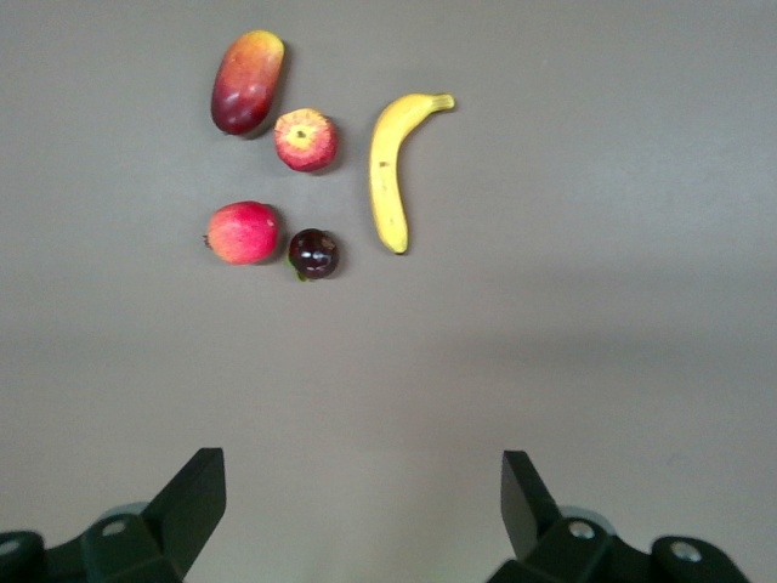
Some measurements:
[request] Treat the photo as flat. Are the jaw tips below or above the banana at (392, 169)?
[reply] Below
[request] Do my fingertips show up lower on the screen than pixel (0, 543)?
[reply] No
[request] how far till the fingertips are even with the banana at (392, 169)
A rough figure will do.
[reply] 39 cm
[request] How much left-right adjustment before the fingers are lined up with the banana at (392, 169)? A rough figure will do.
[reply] Right 1 cm
